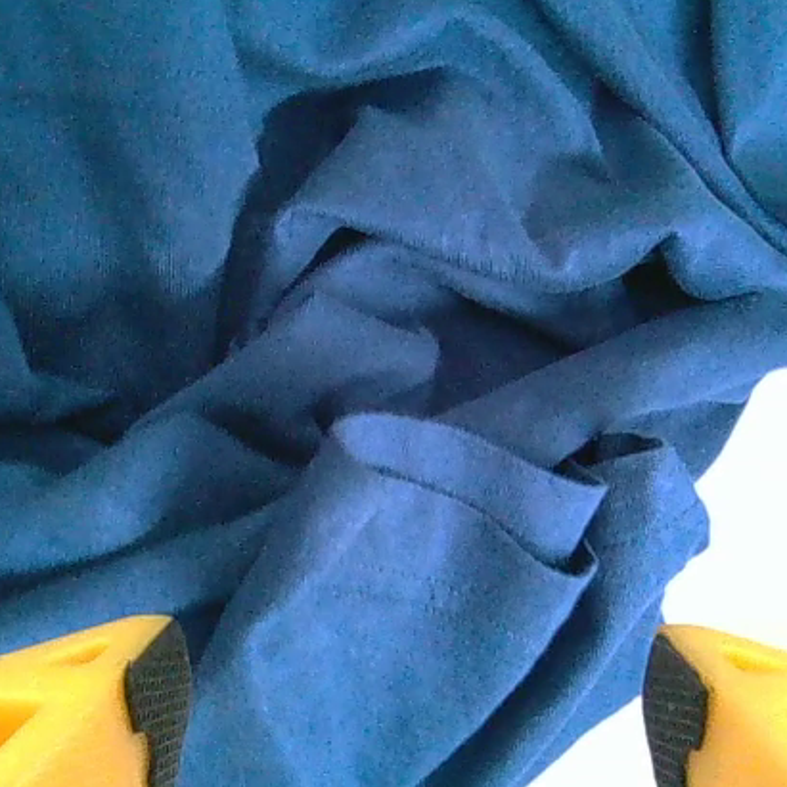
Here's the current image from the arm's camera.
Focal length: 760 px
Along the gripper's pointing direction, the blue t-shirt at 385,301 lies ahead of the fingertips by 0.104 meters.
